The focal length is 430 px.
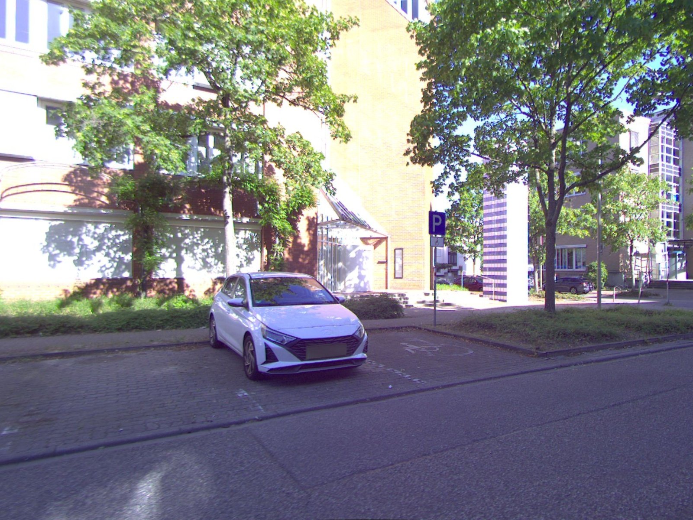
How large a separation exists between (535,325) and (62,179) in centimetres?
1501

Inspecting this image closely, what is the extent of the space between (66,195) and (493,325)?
13957 mm

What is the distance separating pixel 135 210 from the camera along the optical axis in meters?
14.5

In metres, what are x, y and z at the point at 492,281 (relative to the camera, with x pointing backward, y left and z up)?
(-22.74, -7.94, -1.15)

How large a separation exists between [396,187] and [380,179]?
108 centimetres

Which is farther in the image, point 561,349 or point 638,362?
point 561,349

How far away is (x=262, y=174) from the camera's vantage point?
16.9 meters

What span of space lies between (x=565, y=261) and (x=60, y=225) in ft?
165

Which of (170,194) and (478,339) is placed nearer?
(478,339)

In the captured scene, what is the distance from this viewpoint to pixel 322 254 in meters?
22.1

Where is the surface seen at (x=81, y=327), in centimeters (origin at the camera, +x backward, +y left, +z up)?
(-1025, 614, -150)

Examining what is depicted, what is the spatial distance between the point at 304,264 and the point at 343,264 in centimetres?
393

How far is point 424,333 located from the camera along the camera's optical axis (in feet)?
32.1

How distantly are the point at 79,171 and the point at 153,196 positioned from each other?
97.5 inches

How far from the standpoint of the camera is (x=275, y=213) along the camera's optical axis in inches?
659

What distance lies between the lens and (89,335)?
9287 millimetres

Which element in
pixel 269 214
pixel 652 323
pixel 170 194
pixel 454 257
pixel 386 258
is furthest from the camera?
pixel 454 257

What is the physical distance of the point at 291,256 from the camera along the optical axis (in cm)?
1804

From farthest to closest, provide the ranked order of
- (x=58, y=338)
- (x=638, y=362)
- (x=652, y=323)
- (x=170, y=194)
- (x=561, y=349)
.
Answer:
(x=170, y=194), (x=652, y=323), (x=58, y=338), (x=561, y=349), (x=638, y=362)

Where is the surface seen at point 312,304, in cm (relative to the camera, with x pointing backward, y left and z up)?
(-646, 49, -65)

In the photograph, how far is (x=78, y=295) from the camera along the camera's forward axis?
14293mm

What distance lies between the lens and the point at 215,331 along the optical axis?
796 cm
